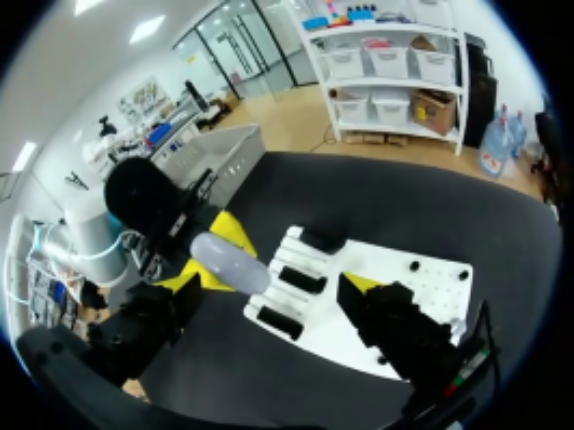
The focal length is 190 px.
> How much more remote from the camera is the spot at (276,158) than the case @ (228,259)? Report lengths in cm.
34.8 centimeters
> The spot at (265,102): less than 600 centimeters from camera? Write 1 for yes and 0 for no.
1
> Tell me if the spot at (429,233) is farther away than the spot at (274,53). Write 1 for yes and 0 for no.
0
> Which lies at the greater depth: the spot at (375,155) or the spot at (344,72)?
the spot at (375,155)
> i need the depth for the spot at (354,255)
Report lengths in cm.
23.1 centimeters
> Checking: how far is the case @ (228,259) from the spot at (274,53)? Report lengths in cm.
376.7 centimeters
